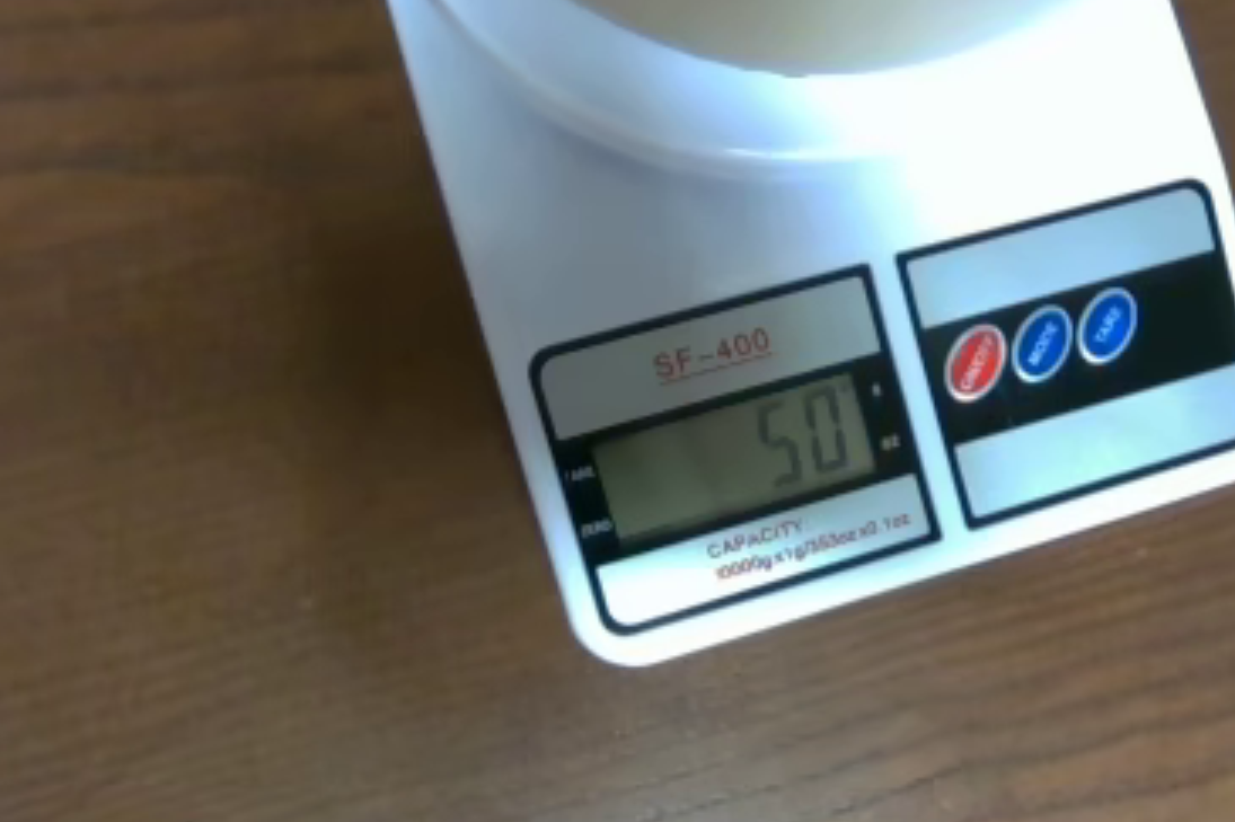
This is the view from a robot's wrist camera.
Prompt: I'd like the real length of the display, please. [millimetres]
Response: about 50mm

Prompt: Edge to edge, how wide is the display? [millimetres]
Response: about 19mm

Prompt: Given the display and the bowl, return the one closer to the camera.
Response: the bowl

